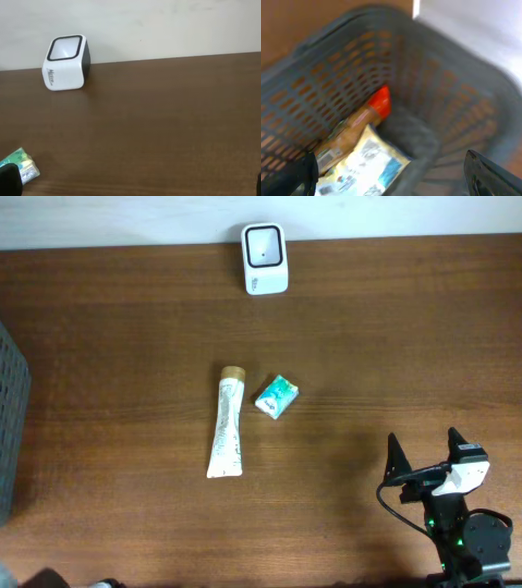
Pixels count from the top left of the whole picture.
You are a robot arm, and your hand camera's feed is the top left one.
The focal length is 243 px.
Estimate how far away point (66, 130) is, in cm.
41.2
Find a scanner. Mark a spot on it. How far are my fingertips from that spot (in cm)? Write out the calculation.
Where the fingertips would meet: pixel (137, 177), depth: about 9.5 cm
Scanner: pixel (66, 62), depth: about 52.2 cm
Ahead = object depth - fingertip depth = 52.2 - 9.5 = 42.7 cm
Right of the fingertips: about -15.4 cm
Down from the fingertips: about -9.2 cm
Straight-line distance = sqrt(ahead^2 + right^2 + down^2) = sqrt(42.7^2 + (-15.4)^2 + (-9.2)^2) = 46.3 cm
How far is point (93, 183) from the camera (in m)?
0.306
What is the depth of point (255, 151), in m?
0.320
